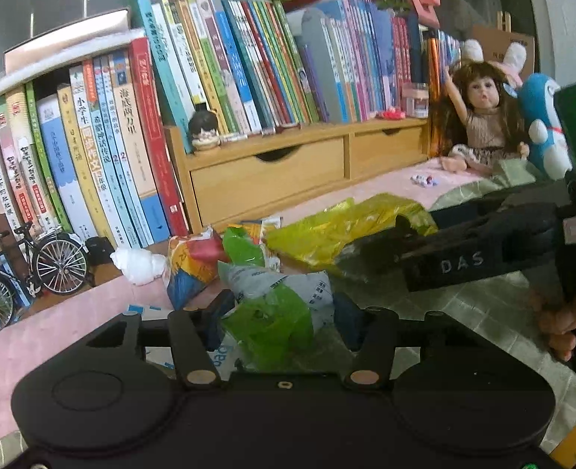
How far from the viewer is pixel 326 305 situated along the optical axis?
0.139m

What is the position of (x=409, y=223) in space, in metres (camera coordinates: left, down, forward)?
(-0.078, -0.007, 0.169)

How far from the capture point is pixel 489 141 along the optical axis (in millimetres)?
396

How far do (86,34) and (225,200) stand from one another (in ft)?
0.864

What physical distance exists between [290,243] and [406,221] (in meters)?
0.096

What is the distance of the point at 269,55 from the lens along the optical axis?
34.2 centimetres

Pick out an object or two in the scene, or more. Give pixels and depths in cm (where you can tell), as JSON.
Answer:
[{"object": "green checked cloth", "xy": [473, 314], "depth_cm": 16.2}, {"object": "white tissue ball", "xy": [138, 264], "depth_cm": 23.0}, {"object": "doll", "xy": [484, 131], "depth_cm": 40.1}, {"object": "pink blanket", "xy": [62, 322], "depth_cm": 18.6}, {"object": "model bicycle", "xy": [43, 262], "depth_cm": 20.9}, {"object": "blue plush toy", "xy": [544, 131]}]

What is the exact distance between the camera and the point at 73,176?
0.236 m

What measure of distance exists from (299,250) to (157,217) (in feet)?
0.582

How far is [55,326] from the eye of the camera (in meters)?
0.180

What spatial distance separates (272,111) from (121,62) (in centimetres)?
22.2

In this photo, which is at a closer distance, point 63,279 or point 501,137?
point 63,279

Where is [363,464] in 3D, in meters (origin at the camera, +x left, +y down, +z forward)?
(-0.013, 0.040, 0.035)

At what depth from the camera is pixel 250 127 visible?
36.1 cm

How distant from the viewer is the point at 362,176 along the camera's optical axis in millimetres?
415

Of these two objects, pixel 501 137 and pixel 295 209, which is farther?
pixel 501 137

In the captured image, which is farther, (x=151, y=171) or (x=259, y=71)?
(x=259, y=71)

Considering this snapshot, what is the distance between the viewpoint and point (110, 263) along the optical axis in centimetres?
26.9
